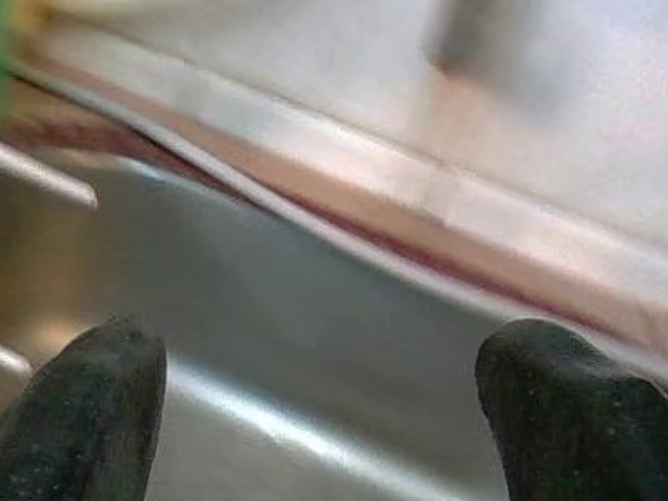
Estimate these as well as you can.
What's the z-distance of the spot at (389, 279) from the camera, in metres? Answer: 0.392 metres
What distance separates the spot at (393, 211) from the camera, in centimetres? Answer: 45.3 centimetres
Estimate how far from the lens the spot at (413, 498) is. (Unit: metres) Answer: 0.425 metres
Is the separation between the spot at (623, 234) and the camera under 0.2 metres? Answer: nope
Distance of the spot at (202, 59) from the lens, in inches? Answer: 18.5 inches
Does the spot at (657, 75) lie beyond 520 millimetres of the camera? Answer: nope
